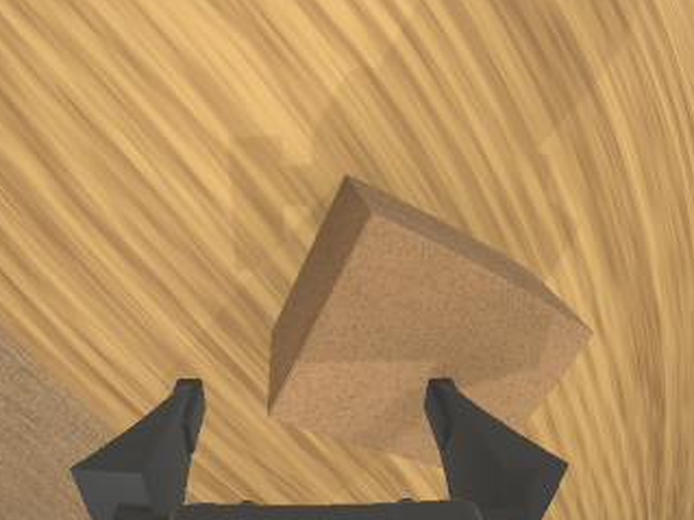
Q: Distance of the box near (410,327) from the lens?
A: 15.0 centimetres.
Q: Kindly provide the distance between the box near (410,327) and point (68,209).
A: 15.8 centimetres.
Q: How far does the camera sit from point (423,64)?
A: 18.1 centimetres.
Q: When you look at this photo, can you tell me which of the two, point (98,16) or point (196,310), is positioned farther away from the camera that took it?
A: Point (196,310).
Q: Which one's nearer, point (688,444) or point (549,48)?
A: Point (549,48).
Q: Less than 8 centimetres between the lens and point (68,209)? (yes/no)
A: No.
